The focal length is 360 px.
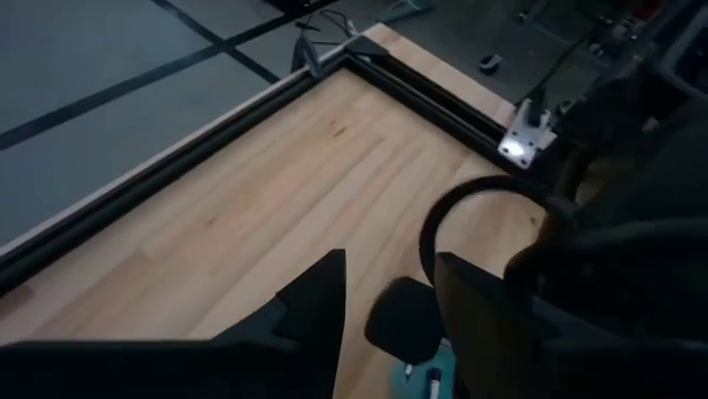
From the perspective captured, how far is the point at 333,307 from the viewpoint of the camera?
0.260ft

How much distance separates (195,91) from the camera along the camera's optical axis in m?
1.580

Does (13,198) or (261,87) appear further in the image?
(261,87)

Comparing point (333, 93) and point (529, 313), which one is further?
point (333, 93)

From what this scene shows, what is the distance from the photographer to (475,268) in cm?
9.0

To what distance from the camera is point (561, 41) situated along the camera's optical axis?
3007mm

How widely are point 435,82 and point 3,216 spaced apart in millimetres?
1320

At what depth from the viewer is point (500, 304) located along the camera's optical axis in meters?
0.070

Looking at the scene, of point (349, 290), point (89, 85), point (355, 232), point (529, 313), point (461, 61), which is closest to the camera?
point (529, 313)

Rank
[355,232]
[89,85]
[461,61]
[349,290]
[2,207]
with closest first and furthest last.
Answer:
1. [349,290]
2. [355,232]
3. [2,207]
4. [89,85]
5. [461,61]

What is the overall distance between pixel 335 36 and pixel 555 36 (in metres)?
2.063

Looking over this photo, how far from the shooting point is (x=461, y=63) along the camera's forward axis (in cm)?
235.1

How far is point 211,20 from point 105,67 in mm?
628

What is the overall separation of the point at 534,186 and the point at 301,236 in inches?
14.33

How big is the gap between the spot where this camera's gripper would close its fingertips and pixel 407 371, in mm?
262

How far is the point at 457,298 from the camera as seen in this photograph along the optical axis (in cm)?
8.7

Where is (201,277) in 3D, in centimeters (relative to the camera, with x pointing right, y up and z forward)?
(-14.5, -7.0, 33.5)

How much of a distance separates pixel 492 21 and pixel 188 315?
3249 millimetres

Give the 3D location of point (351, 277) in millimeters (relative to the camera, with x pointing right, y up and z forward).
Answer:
(-6, -78, 378)

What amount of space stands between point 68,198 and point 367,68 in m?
1.143

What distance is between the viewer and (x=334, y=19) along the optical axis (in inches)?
88.31

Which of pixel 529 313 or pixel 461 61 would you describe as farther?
pixel 461 61

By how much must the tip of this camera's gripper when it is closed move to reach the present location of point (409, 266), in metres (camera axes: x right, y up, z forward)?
(0.050, -0.053, 0.296)

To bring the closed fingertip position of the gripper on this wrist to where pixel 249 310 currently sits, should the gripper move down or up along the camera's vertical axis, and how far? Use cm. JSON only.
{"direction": "down", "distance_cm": 8.1}

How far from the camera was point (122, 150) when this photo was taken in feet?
4.313

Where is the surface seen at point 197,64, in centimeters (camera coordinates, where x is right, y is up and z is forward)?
(-75.4, 65.3, 168.4)

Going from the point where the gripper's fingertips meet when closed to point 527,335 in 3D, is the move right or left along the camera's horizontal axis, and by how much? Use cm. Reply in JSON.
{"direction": "right", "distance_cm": 1.8}
